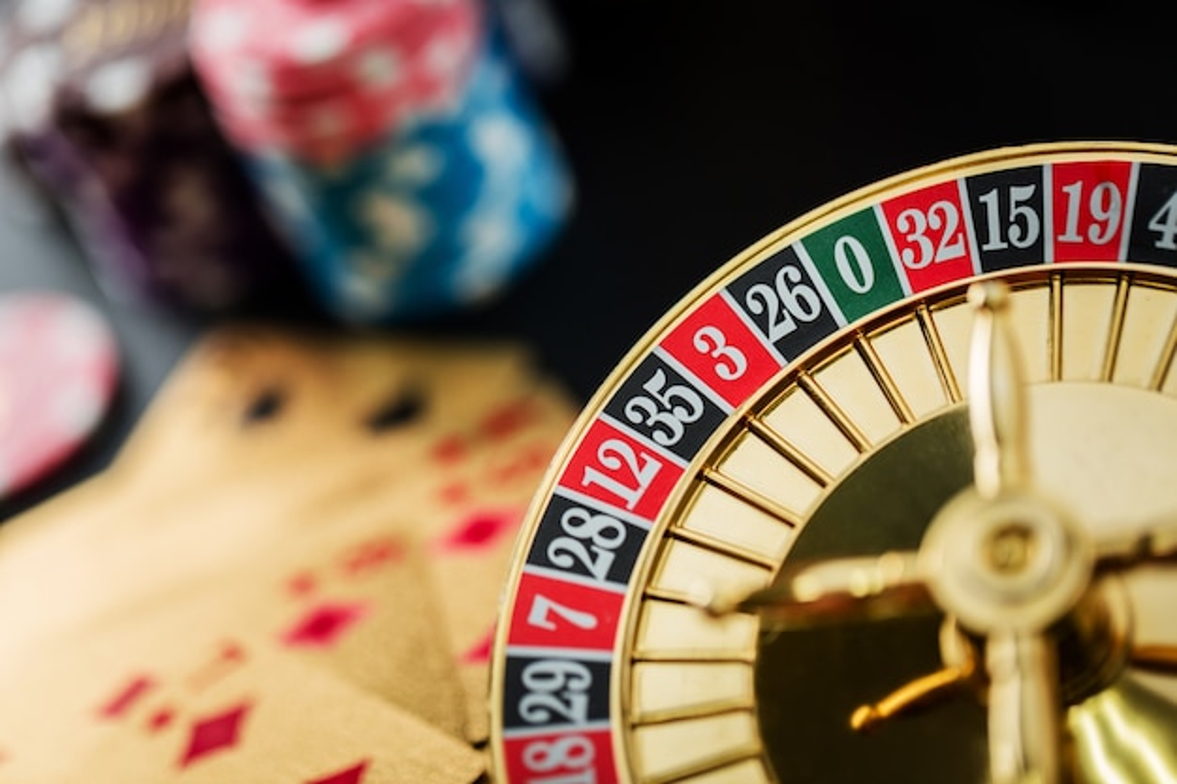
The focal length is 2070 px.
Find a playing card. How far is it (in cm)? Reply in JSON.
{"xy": [311, 401], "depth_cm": 33.3}
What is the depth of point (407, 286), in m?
0.334
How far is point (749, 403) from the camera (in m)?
0.218
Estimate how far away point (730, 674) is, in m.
0.207
